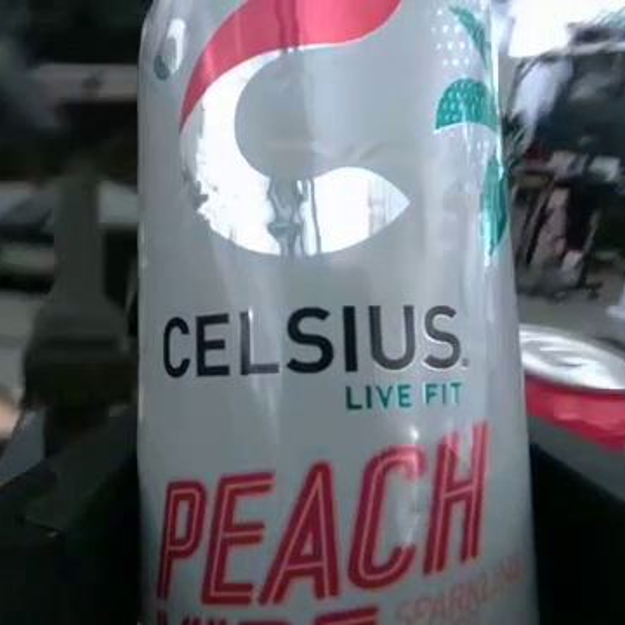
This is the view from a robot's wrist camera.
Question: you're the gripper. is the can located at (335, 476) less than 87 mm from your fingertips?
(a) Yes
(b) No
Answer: a

